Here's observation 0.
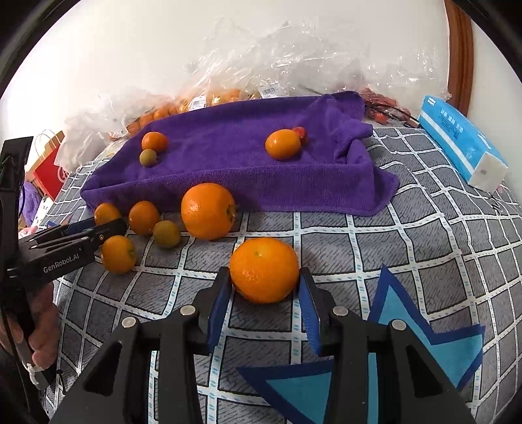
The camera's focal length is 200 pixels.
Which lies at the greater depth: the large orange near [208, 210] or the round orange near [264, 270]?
The large orange
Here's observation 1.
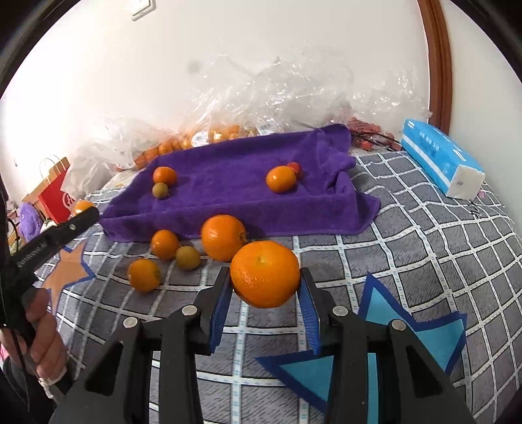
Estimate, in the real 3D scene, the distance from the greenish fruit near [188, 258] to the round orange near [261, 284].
106 mm
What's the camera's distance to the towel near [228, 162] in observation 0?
216 mm
